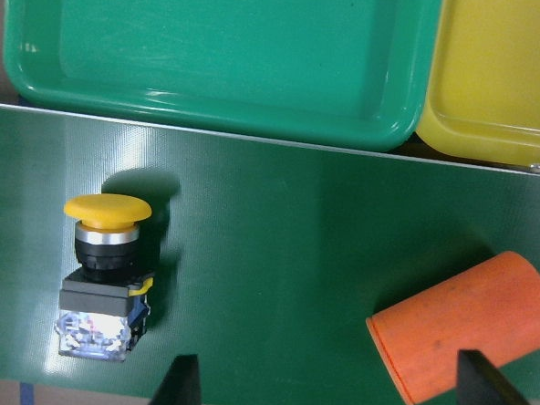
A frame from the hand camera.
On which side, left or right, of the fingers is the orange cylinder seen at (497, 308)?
right
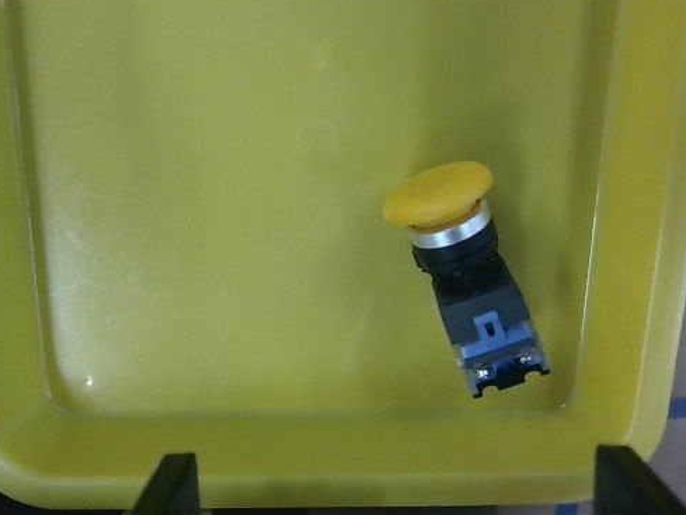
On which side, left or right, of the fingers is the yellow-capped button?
right
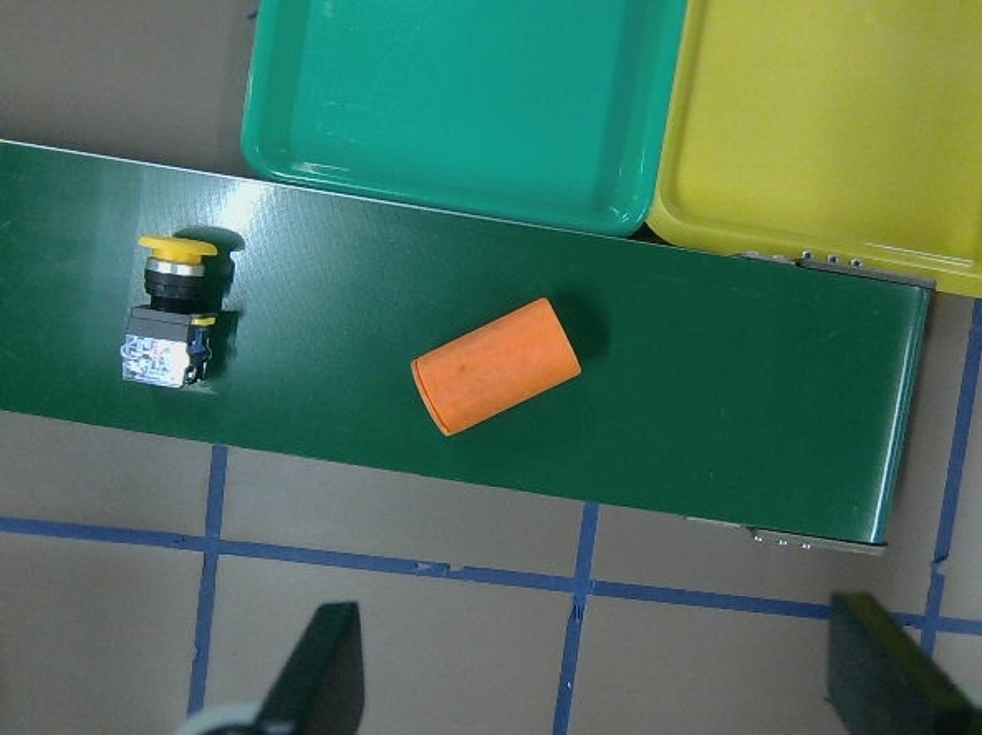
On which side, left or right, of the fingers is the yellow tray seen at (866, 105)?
right
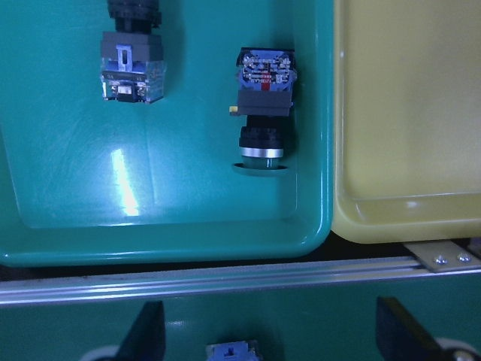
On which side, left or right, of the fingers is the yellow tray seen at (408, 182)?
right
